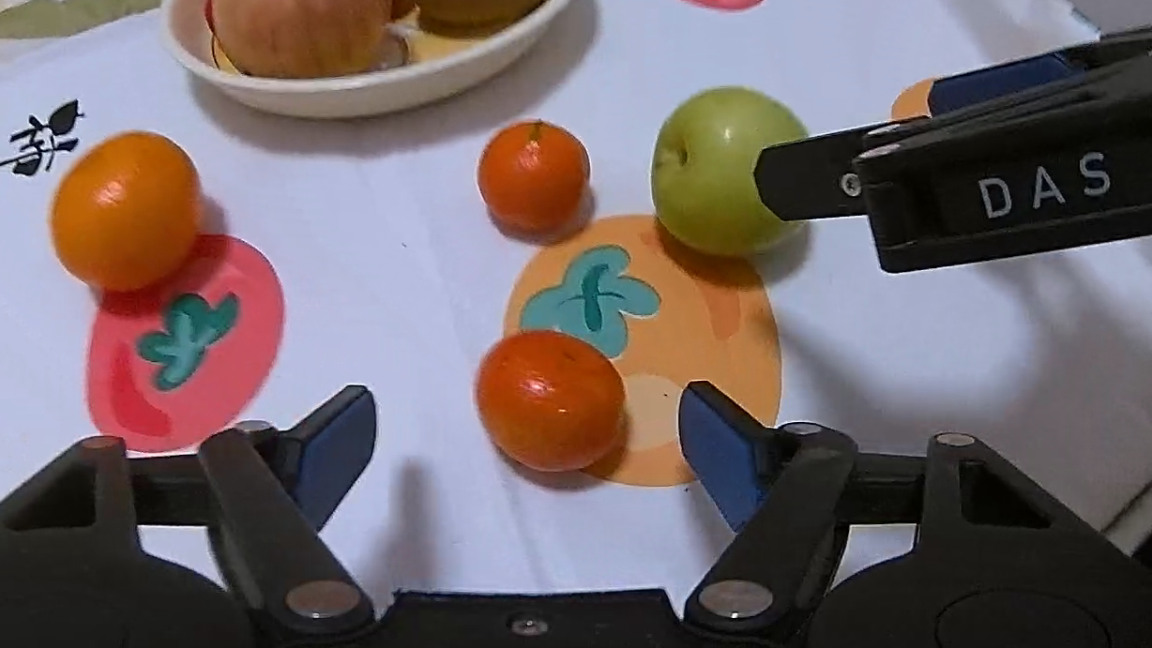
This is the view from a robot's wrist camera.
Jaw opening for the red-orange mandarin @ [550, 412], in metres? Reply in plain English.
The true width of the red-orange mandarin @ [550, 412] is 0.038 m.

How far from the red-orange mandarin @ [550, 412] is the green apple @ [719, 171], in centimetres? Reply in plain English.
Measured point to point, the green apple @ [719, 171] and the red-orange mandarin @ [550, 412] are 8.8 cm apart.

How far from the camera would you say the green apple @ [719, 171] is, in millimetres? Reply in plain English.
The green apple @ [719, 171] appears at a camera distance of 203 mm.

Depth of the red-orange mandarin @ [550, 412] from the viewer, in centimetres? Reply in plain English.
In camera coordinates, the red-orange mandarin @ [550, 412] has a depth of 16.7 cm.

